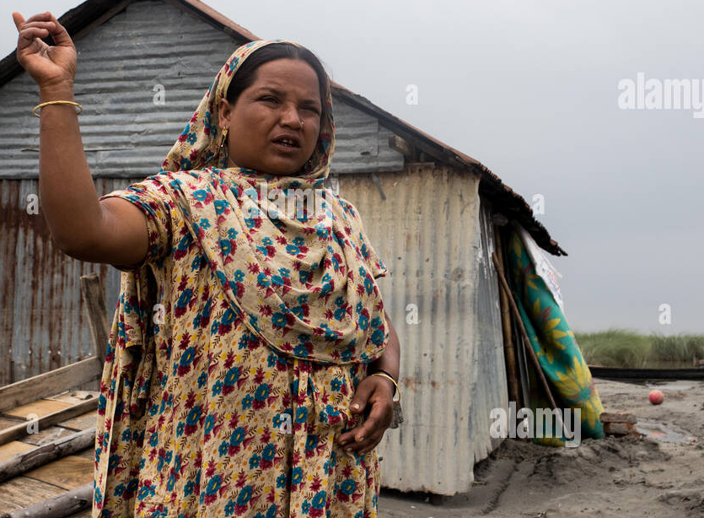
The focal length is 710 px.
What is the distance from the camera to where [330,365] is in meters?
1.63

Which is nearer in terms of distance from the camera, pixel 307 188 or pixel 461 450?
pixel 307 188

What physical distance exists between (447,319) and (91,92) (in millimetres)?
4612

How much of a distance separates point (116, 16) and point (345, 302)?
7.10m

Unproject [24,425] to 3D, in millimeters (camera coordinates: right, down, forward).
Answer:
(-2010, 1026, 4197)

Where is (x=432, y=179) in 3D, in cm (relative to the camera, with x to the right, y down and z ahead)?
(72, -72, 645)

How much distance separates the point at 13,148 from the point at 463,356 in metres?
5.52

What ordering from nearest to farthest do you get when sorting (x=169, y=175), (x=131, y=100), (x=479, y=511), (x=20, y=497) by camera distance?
(x=169, y=175) → (x=20, y=497) → (x=479, y=511) → (x=131, y=100)

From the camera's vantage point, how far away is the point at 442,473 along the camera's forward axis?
20.7 feet

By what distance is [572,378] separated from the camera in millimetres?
8293

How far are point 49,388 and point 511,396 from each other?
539 centimetres

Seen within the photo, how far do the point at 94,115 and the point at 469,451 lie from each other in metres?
5.21

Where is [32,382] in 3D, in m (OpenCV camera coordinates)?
(-2.25, 0.87, 4.81)

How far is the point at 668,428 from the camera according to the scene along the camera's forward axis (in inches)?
377

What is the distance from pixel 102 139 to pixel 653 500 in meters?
6.36

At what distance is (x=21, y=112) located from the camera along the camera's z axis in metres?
7.80

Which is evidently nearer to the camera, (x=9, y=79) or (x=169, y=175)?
(x=169, y=175)

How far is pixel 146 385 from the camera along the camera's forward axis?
1.61 metres

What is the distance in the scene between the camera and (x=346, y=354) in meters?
1.66

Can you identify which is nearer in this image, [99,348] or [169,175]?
[169,175]

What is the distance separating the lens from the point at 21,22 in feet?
4.39

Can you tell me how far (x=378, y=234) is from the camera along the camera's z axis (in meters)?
6.63

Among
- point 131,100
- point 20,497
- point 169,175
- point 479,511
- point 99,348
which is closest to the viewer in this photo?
point 169,175
